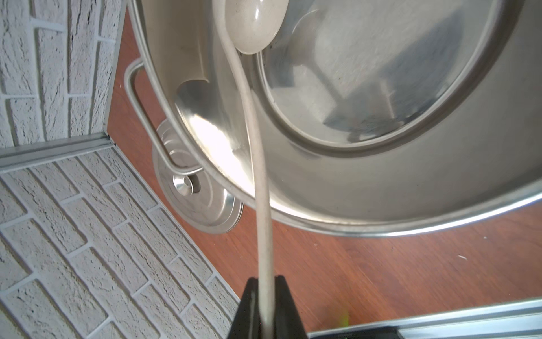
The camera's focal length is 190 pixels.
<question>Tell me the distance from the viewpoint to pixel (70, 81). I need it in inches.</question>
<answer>15.9</answer>
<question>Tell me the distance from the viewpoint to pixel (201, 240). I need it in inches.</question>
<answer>19.5</answer>
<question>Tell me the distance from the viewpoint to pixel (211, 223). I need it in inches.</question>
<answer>17.3</answer>
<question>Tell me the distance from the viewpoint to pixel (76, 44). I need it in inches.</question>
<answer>14.3</answer>
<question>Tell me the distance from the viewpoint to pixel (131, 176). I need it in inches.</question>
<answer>22.8</answer>
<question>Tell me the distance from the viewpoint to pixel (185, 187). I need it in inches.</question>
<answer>16.2</answer>
